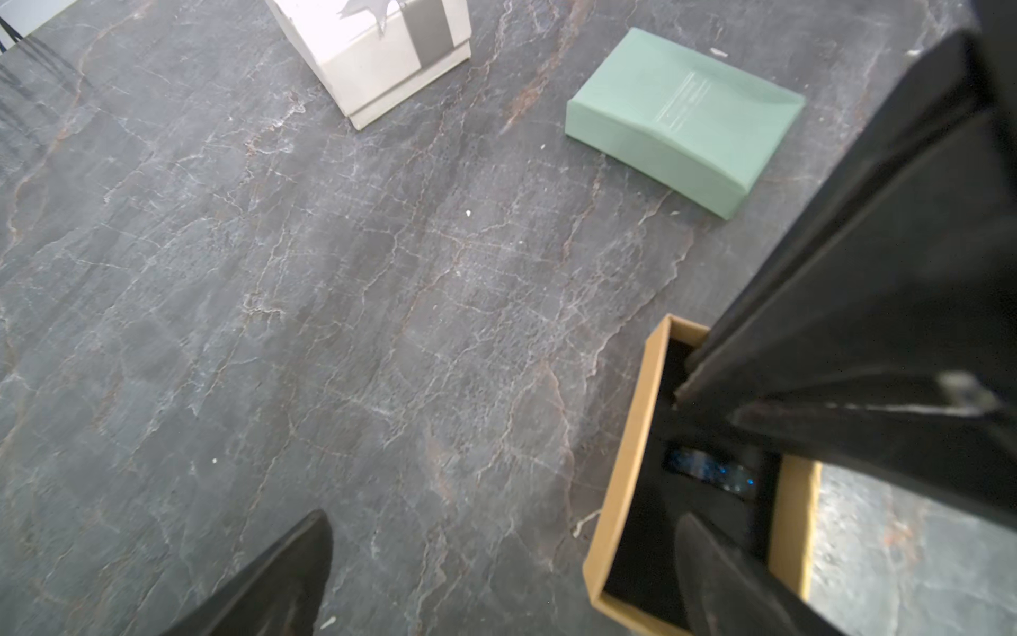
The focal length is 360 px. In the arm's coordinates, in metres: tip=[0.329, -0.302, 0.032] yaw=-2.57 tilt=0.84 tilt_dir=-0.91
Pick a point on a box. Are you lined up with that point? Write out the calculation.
Box: pixel (379, 51)
Spot straight below the gripper: (514, 510)
Offset right in the image ≈ -0.058 m
Offset up in the image ≈ 0.179 m
Image right, in the arm's axes = (cos(yaw), sin(yaw)) = (cos(-2.57), sin(-2.57)) = (-0.841, -0.541)
Image up, in the arm's axes = (-sin(yaw), cos(yaw)) = (0.541, -0.841)
Move = offset right × image right + offset up × image up = -0.058 × (-0.841, -0.541) + 0.179 × (0.541, -0.841) = (0.146, -0.119) m
Target = tip + move = (0.329, -0.302) + (0.146, -0.119) = (0.475, -0.421) m
Distance to move = √(0.146² + (-0.119)²) = 0.188 m
Lined up (within 0.02 m)? 0.188 ≥ 0.02, so no
